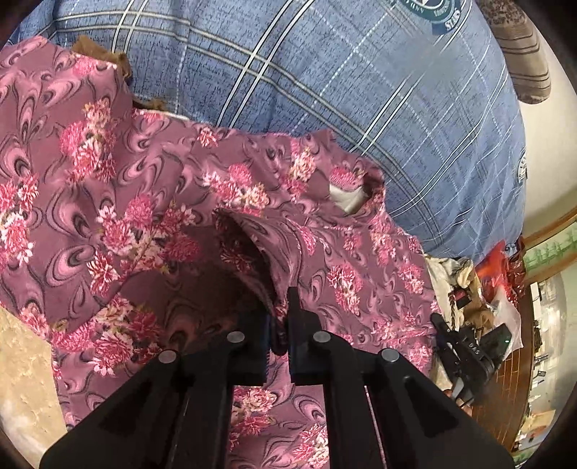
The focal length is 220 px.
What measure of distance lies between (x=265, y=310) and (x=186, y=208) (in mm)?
90

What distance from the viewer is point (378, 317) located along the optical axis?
21.0cm

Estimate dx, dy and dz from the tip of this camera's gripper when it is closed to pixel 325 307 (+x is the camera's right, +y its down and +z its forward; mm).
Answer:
(34, 20, 42)

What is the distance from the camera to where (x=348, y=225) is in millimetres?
228

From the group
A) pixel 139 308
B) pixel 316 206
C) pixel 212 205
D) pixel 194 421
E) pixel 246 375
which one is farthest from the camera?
pixel 316 206

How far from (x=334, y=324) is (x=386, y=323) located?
0.284ft

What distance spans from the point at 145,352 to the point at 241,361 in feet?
0.229

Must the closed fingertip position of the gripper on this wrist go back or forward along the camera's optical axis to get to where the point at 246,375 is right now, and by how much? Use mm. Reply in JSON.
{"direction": "back", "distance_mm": 68}

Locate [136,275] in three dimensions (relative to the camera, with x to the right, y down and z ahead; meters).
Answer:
(-0.085, 0.021, 0.107)

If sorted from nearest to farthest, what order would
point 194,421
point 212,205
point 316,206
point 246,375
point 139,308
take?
1. point 194,421
2. point 246,375
3. point 139,308
4. point 212,205
5. point 316,206

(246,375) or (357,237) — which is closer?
(246,375)

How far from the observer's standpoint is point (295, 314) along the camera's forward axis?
9.5 centimetres

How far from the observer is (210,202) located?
0.154 meters

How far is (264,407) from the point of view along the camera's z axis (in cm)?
11.8

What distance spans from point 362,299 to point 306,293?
7.8cm

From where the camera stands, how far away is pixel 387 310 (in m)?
0.223

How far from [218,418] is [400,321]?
9.83 inches

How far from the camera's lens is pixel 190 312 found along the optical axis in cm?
12.1

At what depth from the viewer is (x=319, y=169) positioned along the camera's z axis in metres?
0.192

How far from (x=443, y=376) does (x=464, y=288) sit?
0.377 m

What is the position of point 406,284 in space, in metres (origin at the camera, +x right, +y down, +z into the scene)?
(0.166, 0.060, 0.263)

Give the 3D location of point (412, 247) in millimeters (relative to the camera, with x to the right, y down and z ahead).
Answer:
(203, 13, 310)

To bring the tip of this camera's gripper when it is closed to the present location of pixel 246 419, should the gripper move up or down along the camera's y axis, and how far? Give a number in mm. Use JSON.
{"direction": "down", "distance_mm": 83}

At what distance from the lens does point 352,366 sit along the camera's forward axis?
0.061m

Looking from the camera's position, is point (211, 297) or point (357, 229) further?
point (357, 229)

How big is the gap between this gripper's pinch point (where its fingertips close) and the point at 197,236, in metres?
0.069

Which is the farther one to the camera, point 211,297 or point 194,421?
point 211,297
